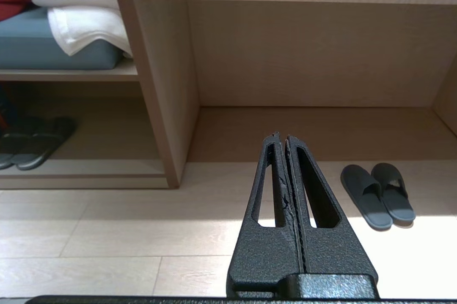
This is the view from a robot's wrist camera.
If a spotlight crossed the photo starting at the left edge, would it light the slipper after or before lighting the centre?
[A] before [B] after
B
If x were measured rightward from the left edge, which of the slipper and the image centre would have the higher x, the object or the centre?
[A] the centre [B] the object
B
